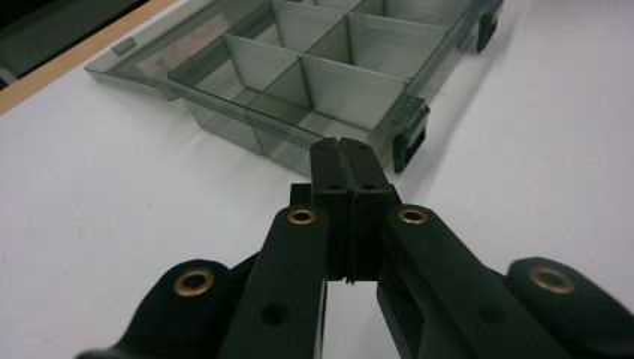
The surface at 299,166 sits 0.175m from the camera.
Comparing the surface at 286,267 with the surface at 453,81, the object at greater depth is the surface at 453,81.
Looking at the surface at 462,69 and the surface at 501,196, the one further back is the surface at 462,69.
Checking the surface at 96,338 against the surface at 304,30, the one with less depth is the surface at 96,338.
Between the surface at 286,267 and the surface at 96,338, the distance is 0.133m.
